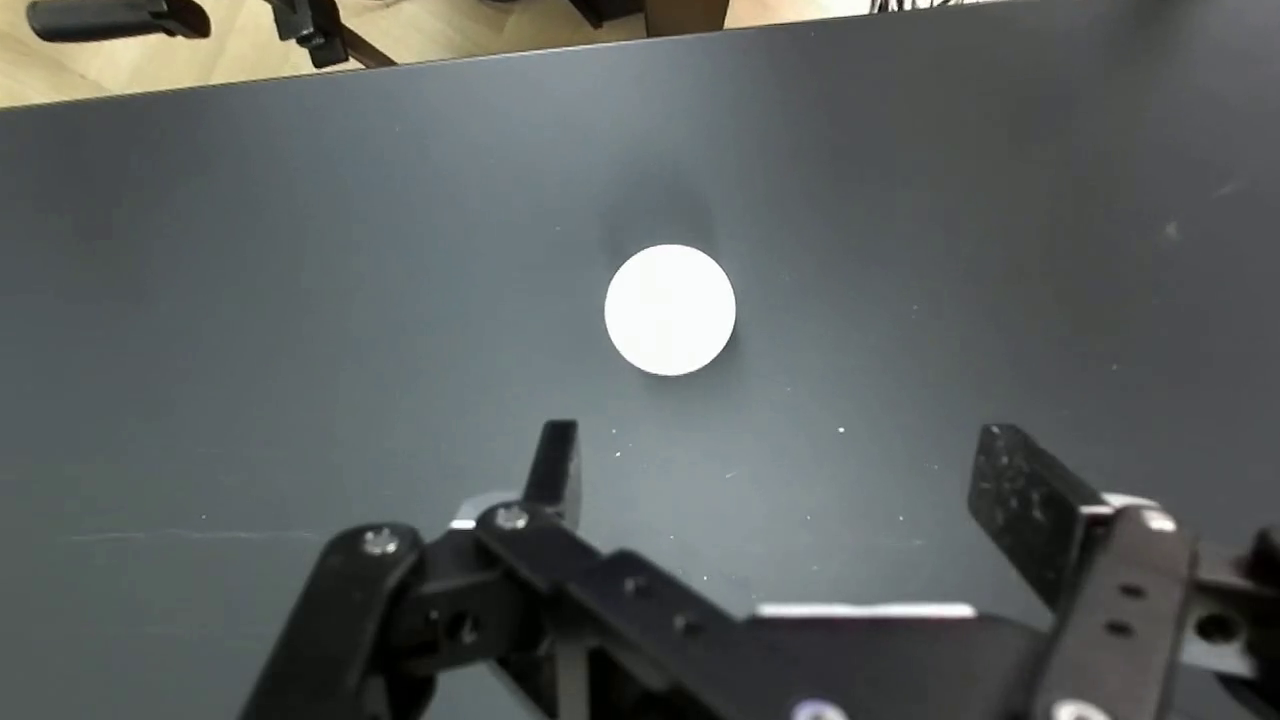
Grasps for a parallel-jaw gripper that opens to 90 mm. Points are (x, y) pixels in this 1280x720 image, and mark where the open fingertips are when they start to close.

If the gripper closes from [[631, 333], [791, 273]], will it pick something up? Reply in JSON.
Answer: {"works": false, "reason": "finger_hits_object"}

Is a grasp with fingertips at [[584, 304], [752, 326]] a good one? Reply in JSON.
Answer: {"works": true}

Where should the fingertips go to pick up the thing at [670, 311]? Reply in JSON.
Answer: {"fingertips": [[585, 310], [753, 299]]}

